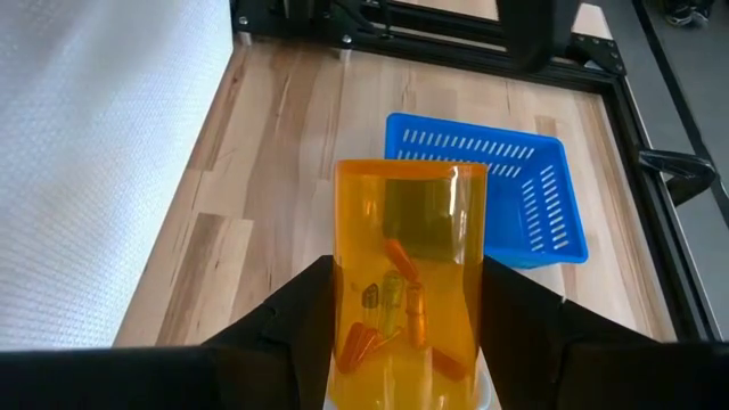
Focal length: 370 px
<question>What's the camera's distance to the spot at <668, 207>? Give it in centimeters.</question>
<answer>~35.0 centimeters</answer>
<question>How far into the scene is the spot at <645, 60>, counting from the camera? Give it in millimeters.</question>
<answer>~2030 millimeters</answer>
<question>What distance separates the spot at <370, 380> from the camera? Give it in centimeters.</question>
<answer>~8.8 centimeters</answer>
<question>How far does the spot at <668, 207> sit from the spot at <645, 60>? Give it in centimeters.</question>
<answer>~223.8 centimeters</answer>
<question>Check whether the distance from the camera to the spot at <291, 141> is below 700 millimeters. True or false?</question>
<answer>true</answer>
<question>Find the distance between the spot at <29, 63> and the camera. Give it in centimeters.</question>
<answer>~13.1 centimeters</answer>
